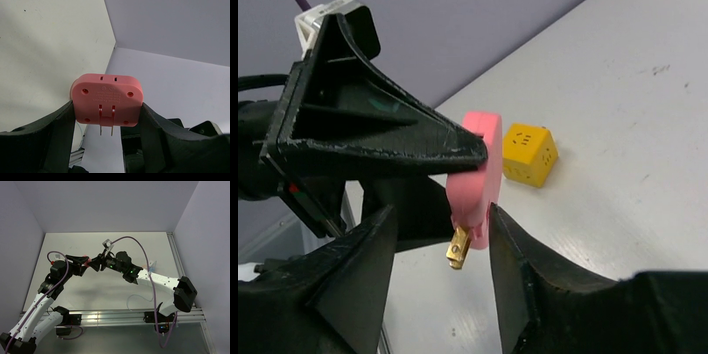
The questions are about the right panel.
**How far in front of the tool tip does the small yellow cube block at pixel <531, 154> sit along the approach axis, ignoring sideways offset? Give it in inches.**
8.6 in

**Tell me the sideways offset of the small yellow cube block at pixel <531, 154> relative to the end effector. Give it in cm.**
10.3 cm right

